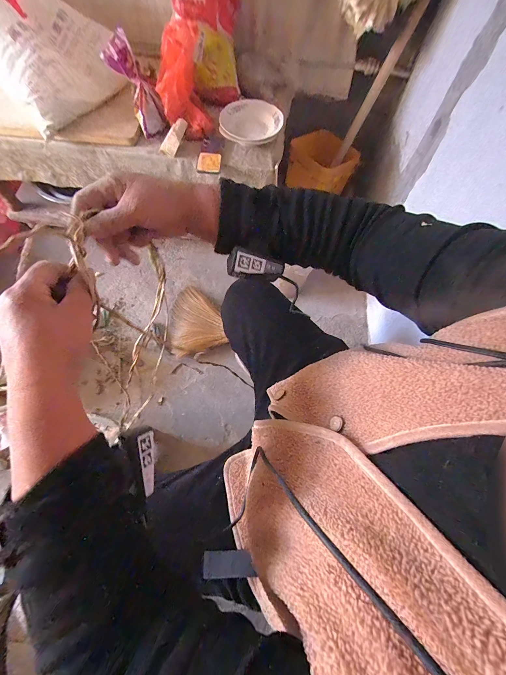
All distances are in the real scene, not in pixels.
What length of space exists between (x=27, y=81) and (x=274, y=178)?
84.2 centimetres

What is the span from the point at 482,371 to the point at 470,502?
83 millimetres

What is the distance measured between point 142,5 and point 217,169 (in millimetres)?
878

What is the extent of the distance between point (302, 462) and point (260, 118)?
3.646 feet

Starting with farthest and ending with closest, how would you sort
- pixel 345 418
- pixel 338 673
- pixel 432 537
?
1. pixel 345 418
2. pixel 432 537
3. pixel 338 673

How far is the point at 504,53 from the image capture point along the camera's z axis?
19.86 inches

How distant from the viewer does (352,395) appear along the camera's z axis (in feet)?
0.88

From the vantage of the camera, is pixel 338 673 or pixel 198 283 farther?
pixel 198 283

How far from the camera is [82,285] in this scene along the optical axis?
0.832 ft

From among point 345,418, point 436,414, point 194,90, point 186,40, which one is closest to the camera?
point 436,414

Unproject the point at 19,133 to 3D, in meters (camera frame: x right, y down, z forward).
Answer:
(-0.839, -0.730, 0.923)

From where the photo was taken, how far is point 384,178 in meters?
1.06

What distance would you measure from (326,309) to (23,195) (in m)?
1.53

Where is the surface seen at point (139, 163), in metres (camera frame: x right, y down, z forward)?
(-0.413, -0.632, 0.935)

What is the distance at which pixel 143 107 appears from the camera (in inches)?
34.90

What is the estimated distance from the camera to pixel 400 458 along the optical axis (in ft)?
0.67

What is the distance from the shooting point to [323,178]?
113.9 cm

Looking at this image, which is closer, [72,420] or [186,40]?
[72,420]

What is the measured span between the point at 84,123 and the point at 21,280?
1.06 meters

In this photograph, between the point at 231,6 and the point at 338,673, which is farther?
the point at 231,6

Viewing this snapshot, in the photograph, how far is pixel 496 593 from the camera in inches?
4.83

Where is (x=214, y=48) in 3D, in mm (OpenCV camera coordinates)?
(-146, -1097, 977)

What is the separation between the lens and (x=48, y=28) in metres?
0.97
